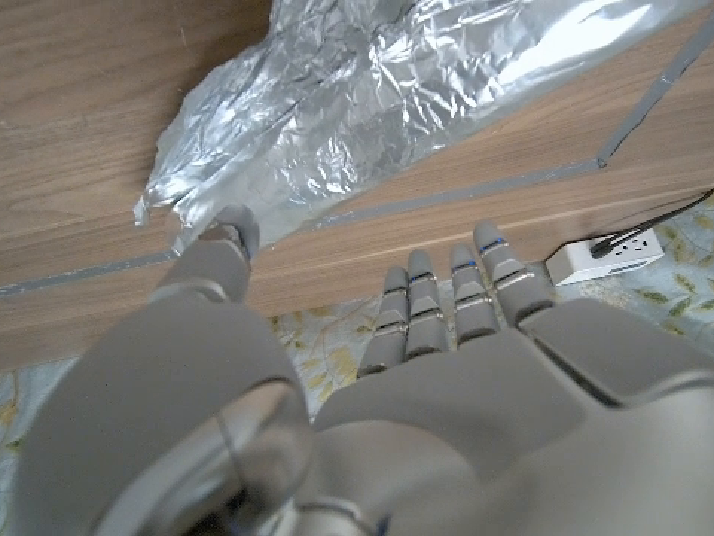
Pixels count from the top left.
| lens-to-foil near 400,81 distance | 0.152 m. |
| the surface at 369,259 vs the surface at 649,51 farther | The surface at 369,259. |
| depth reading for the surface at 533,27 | 0.128 m. |
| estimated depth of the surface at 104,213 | 0.266 m. |
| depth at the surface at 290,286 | 0.463 m. |
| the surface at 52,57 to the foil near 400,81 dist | 0.157 m. |
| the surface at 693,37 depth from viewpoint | 0.193 m. |
